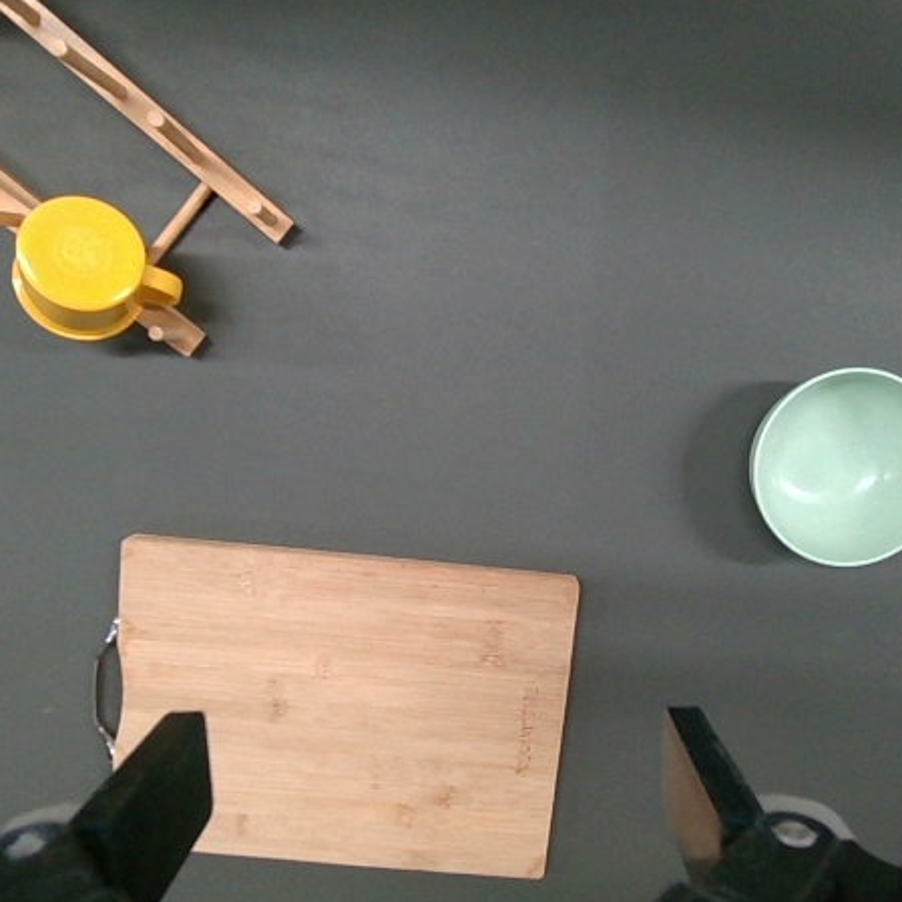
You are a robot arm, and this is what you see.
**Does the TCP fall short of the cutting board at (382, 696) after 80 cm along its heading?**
nope

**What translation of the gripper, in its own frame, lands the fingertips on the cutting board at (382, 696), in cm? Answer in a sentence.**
Move 6.8 cm left, 14.4 cm down and 39.9 cm forward.

